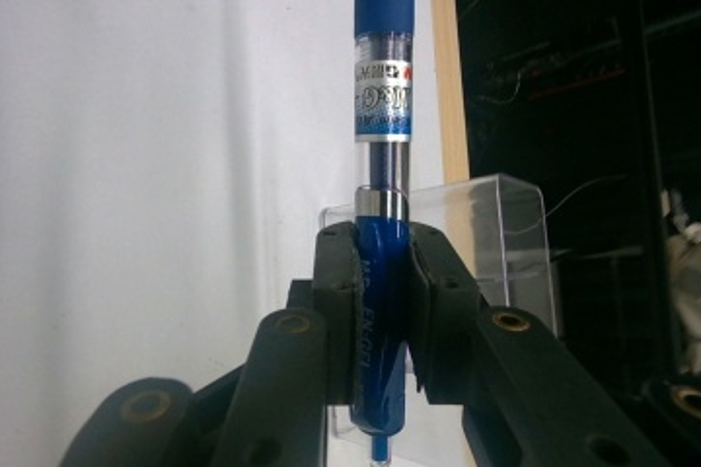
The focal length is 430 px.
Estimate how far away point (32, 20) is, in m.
0.140
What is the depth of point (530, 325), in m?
0.069
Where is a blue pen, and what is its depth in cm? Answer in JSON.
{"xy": [384, 191], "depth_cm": 9.2}
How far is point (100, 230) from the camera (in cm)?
15.0
